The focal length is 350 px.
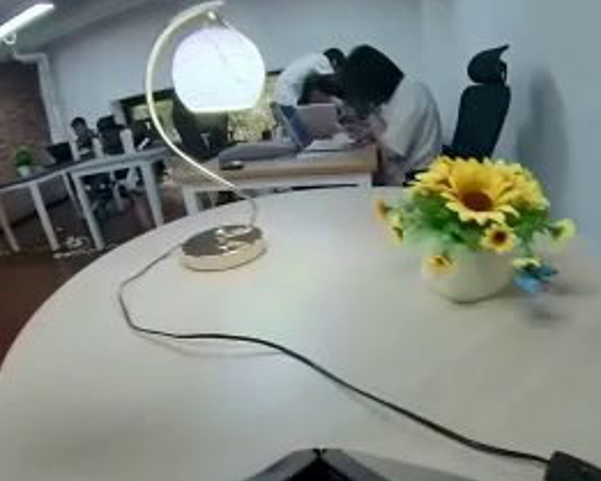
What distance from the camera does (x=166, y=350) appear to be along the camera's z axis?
381 millimetres

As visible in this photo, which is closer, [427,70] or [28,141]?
[427,70]

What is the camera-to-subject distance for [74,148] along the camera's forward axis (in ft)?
11.303

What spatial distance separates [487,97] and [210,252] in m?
1.440

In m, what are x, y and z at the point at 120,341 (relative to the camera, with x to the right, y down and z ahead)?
(-0.231, 0.124, 0.406)

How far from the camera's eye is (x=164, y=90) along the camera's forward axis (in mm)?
4245

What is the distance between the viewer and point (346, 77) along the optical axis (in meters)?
1.393

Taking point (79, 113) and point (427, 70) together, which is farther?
point (79, 113)

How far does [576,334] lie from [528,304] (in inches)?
2.91

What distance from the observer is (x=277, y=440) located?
0.837ft

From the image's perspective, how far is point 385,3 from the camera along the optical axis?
131.21 inches

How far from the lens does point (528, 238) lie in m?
0.324

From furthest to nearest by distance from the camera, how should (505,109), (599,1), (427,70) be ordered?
(427,70) → (505,109) → (599,1)

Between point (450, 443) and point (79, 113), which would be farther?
point (79, 113)

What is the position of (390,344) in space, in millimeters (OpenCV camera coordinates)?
(96, 111, 350)

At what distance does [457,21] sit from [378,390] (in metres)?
3.231

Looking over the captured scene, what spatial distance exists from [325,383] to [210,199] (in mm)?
3130

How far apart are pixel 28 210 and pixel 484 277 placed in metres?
6.087

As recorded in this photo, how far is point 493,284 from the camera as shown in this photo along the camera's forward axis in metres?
0.389

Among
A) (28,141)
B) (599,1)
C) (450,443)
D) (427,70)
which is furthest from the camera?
(28,141)

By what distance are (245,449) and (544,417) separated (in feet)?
0.840

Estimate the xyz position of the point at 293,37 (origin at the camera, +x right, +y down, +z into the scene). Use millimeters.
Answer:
(-106, -2301, 3699)

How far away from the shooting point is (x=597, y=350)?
28.2 centimetres
